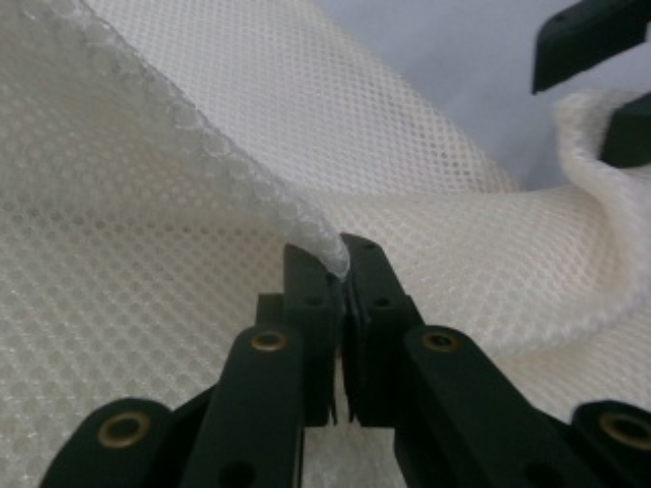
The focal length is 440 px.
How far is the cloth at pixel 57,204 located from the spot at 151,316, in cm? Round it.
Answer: 4
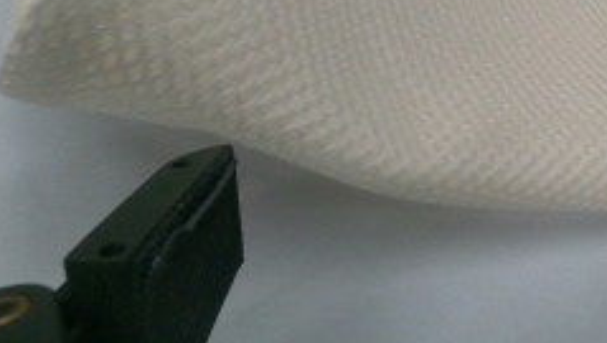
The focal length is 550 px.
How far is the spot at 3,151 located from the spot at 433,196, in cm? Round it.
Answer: 12
